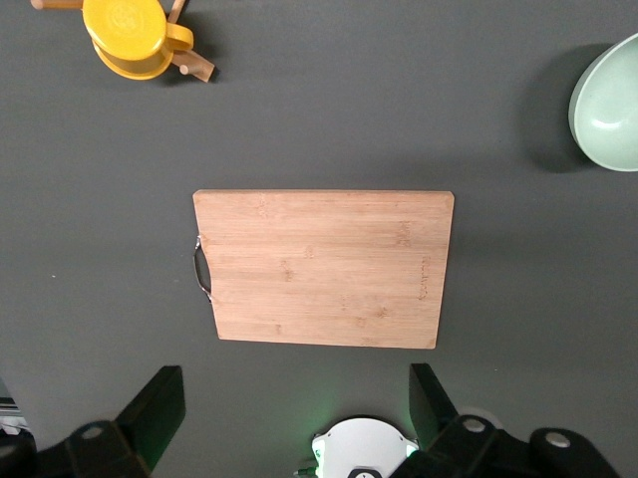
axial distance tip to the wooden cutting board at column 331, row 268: 36.4 centimeters
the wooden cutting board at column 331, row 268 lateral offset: 2.3 centimeters right
